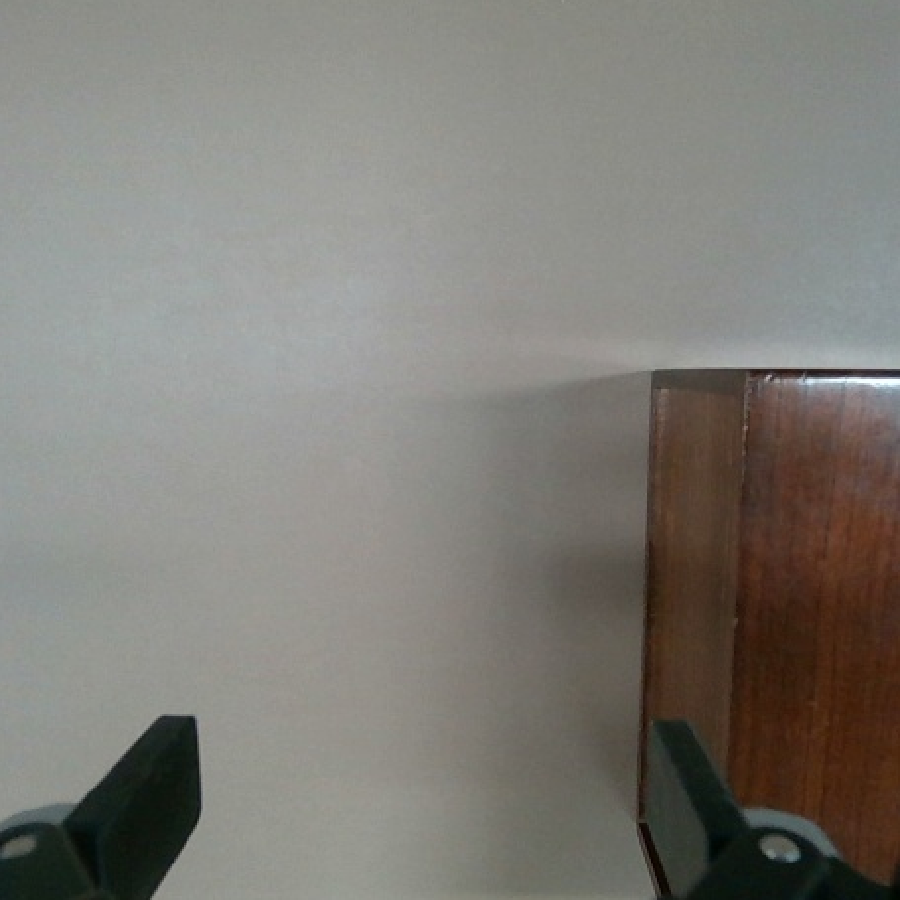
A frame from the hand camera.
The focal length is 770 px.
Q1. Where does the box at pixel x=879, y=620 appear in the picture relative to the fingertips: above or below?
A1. above

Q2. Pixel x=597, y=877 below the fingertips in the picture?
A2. yes

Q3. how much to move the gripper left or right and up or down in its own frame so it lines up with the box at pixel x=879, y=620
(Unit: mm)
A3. 194 mm right, then 21 mm down

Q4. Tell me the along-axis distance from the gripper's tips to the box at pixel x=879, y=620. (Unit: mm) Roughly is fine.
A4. 178 mm

